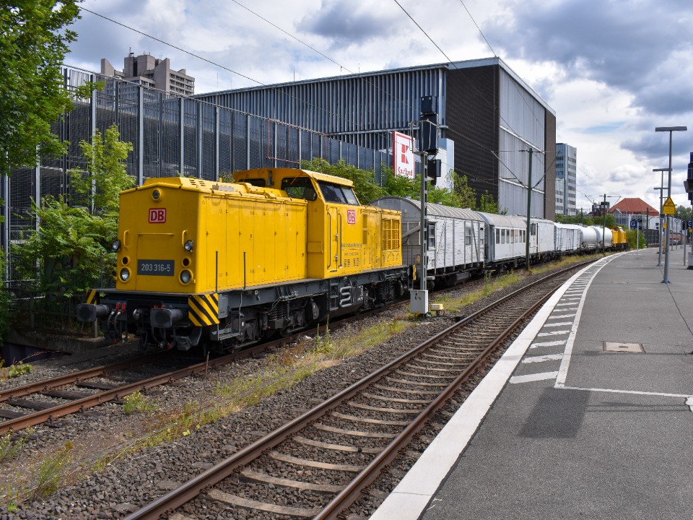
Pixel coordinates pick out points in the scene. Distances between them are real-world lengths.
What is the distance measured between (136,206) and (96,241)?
14.8ft

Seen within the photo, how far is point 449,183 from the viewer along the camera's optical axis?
42.3m

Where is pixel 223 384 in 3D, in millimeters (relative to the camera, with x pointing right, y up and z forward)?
(-1959, -1983, 9055)

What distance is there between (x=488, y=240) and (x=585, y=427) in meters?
22.0

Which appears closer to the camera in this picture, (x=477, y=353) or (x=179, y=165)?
(x=477, y=353)

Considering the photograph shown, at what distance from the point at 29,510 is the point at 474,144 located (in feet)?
205

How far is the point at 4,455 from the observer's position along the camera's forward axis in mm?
6083

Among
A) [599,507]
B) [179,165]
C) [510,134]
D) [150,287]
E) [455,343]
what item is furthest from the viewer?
[510,134]

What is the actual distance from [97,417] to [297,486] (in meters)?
3.63

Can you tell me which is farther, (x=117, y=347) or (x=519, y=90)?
(x=519, y=90)

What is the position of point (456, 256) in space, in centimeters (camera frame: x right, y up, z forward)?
(450, 16, 2303)

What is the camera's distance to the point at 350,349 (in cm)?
1124

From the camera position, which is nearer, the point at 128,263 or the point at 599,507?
the point at 599,507

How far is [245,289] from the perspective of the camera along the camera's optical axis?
33.6 ft

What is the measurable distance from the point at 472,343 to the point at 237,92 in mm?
61684

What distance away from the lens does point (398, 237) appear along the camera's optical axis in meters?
17.7

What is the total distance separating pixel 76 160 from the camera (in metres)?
18.3

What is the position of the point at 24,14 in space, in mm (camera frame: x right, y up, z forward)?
(-5938, 4531, 10546)

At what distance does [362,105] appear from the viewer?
64.5m

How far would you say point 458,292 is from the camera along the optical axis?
22216 mm

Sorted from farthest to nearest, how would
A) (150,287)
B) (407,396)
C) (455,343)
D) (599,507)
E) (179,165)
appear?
(179,165) > (455,343) > (150,287) > (407,396) > (599,507)

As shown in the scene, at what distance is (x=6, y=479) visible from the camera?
5597 mm

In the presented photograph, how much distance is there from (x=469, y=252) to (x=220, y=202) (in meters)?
16.8
